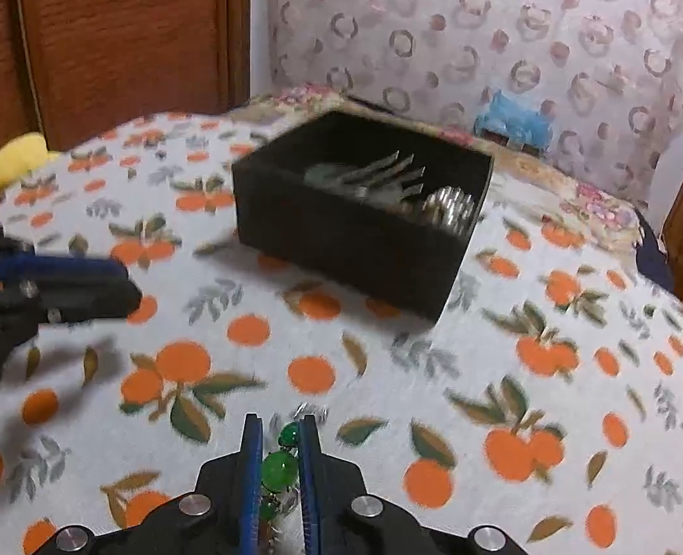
At what distance from the camera does point (x=133, y=339) appear?
[a] 32.9 centimetres
[b] 17.6 centimetres
Answer: [b] 17.6 centimetres
From the camera, how far is point (x=189, y=246)?
[a] 5.4 centimetres
[b] 8.8 centimetres
[c] 14.4 centimetres
[d] 23.4 centimetres
Answer: [d] 23.4 centimetres
What distance separates point (x=505, y=437) from point (x=350, y=70)?
[a] 219.5 centimetres
[b] 324.8 centimetres
Answer: [a] 219.5 centimetres
Of point (x=350, y=70) and point (x=293, y=352), which sits deeper in the scene?
[a] point (x=350, y=70)
[b] point (x=293, y=352)
Answer: [a] point (x=350, y=70)
Does point (x=433, y=295) or point (x=505, y=437) sit farther from the camera?
[a] point (x=433, y=295)
[b] point (x=505, y=437)
Answer: [a] point (x=433, y=295)
